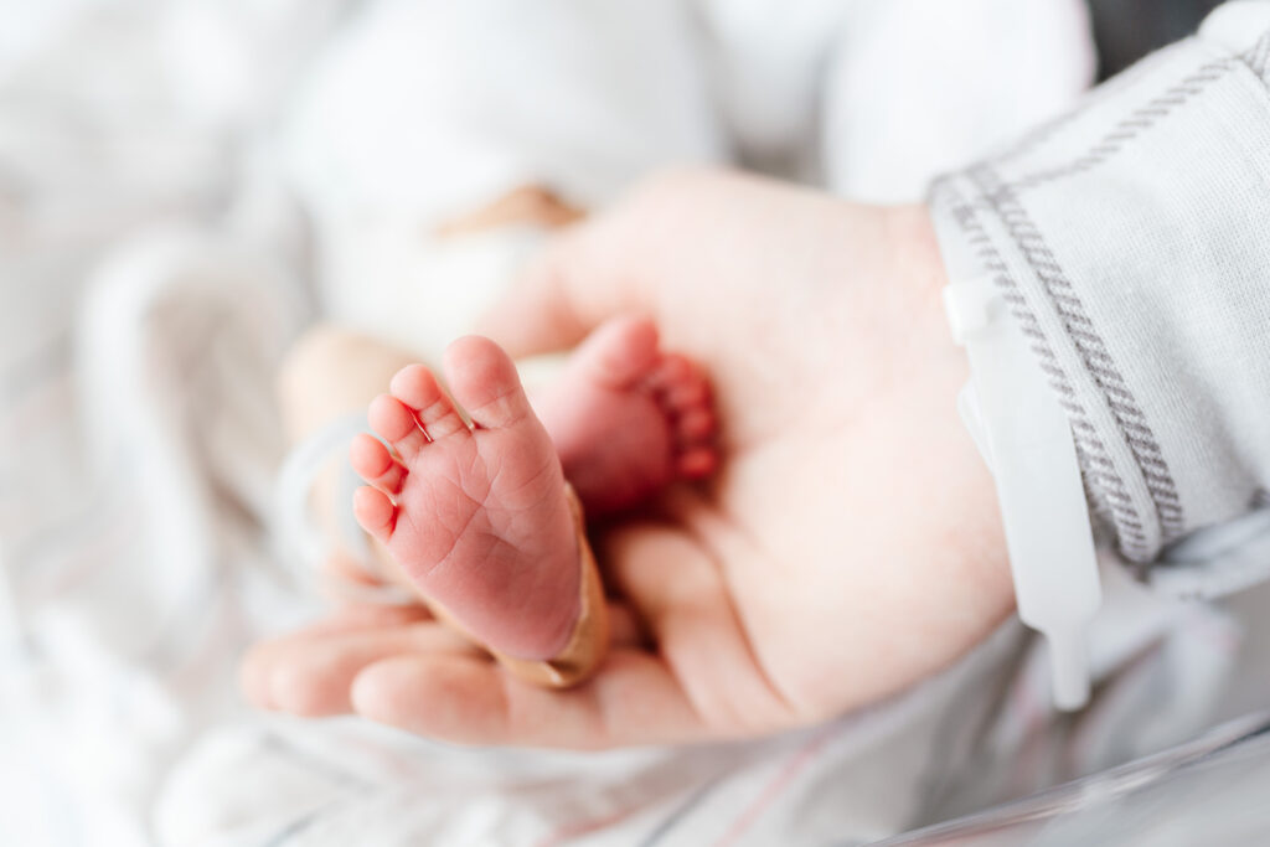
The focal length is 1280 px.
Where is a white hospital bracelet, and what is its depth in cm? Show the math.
Position in the image: (1032, 481)
Edge pixels: (974, 279), (1085, 702)
Span in the image = sqrt((1085 - 974)^2 + (702 - 279)^2) = 437 px
Real span: about 7.0 cm
Depth = focal length * real span / span in the image = 1280 * 7.0 / 437 = 20.5 cm
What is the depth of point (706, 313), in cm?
25.5
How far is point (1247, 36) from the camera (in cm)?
19.7
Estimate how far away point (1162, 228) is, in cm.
19.4
